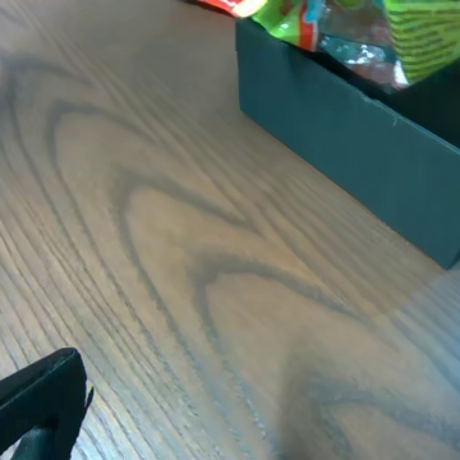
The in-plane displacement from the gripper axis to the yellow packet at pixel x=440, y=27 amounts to 2.7 inches right and 3.0 inches up.
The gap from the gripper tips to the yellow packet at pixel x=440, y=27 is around 6.4 inches.
